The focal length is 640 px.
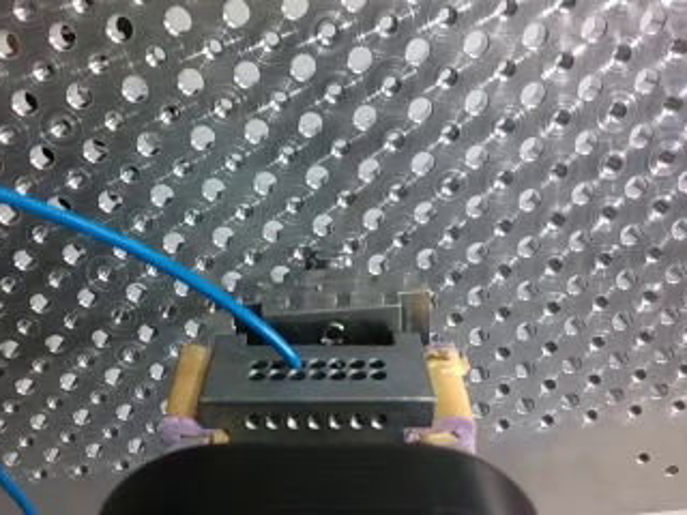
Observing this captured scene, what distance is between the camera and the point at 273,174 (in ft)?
0.850

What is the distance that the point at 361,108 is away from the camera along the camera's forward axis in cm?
25.0

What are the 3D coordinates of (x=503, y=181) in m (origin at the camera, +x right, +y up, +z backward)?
(0.065, 0.031, -0.268)

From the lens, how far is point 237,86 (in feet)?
0.800

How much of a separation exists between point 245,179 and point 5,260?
0.109 metres

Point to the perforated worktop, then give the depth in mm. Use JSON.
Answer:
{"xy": [550, 162], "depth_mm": 266}

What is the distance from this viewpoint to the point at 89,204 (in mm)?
259

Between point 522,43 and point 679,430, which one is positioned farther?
point 679,430

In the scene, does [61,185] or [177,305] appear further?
[177,305]

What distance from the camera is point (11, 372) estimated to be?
291 mm

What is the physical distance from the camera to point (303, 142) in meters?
0.255

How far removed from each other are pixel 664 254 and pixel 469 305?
3.33 inches

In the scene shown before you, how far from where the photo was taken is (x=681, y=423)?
1.071ft

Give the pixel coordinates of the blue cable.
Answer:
(69, 219)

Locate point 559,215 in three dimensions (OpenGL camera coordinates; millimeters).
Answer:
(90, 17, -276)

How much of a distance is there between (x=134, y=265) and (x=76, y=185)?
1.58 inches

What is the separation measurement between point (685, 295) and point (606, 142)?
0.085m

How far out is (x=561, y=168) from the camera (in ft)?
0.877

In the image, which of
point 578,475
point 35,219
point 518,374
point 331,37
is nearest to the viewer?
point 331,37
